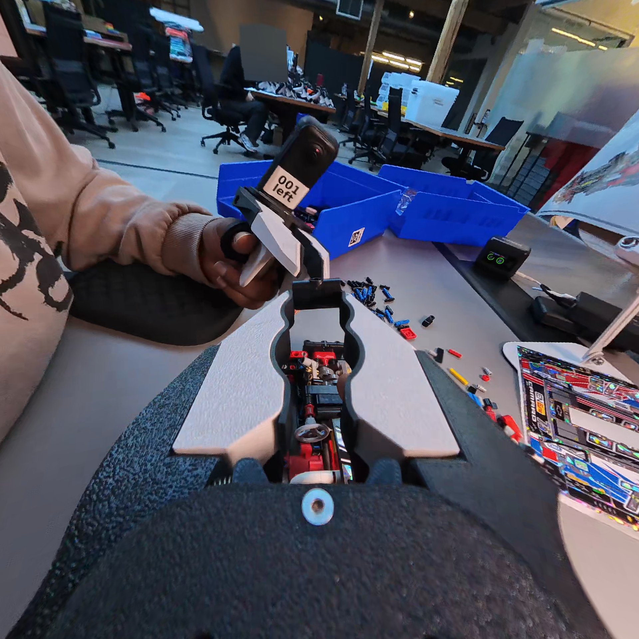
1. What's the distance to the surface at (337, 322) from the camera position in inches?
13.6 inches
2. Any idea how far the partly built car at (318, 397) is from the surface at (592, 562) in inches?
9.2 inches
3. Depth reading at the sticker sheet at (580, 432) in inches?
10.8 inches
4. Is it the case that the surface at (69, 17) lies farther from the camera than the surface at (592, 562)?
yes
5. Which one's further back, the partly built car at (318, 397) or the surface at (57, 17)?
the surface at (57, 17)
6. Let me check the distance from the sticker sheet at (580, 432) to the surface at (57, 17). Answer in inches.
162.9 inches
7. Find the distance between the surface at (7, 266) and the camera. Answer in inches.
7.8 inches
